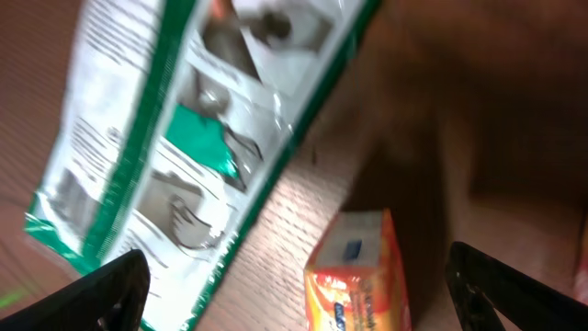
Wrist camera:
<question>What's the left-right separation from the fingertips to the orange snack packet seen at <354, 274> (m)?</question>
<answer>Right by 0.018 metres</answer>
